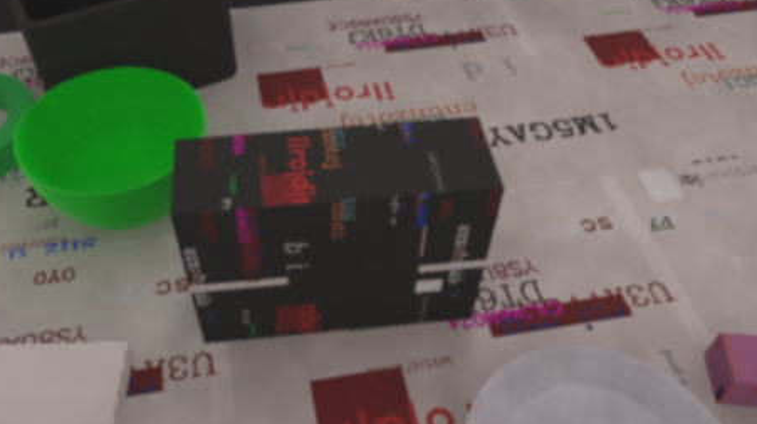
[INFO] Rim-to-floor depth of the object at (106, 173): 2.1 inches
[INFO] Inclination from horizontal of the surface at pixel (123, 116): 66 degrees
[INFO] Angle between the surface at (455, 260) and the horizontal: 90 degrees
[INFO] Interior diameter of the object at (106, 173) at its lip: 5.1 inches
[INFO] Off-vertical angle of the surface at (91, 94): 10 degrees
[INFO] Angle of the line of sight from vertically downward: 41 degrees
